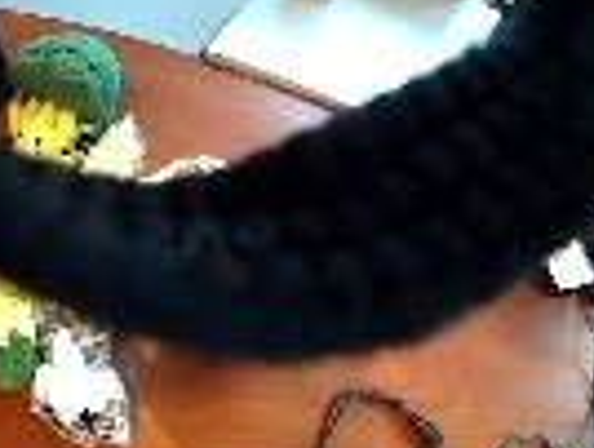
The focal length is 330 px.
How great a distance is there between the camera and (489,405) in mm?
312

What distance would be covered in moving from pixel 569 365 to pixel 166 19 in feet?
2.545

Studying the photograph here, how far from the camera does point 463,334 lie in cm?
34.1

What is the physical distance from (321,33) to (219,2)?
178 mm

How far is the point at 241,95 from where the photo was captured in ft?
1.355

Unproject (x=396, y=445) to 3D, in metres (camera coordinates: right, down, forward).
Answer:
(0.091, 0.227, 0.288)

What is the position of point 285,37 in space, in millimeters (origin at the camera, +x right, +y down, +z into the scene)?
(-26, -262, 446)

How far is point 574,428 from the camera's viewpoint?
306mm

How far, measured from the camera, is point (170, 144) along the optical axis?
37.4cm

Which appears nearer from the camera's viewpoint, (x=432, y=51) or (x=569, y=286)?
(x=569, y=286)

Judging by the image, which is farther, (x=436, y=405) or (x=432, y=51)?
(x=432, y=51)

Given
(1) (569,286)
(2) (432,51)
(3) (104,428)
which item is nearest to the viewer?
(3) (104,428)

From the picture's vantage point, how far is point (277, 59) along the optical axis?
426 mm

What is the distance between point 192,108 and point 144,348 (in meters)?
0.268

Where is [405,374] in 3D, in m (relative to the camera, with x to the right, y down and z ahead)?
(0.108, 0.160, 0.317)

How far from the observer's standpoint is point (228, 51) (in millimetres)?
419

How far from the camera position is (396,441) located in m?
0.290

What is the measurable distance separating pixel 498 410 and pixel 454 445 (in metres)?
0.074

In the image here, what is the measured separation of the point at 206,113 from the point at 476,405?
46.7cm

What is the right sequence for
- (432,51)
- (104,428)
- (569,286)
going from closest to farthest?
1. (104,428)
2. (569,286)
3. (432,51)

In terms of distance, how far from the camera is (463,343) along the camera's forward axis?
1.106ft

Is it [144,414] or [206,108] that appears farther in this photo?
[206,108]

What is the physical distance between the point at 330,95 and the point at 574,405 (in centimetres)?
54.9
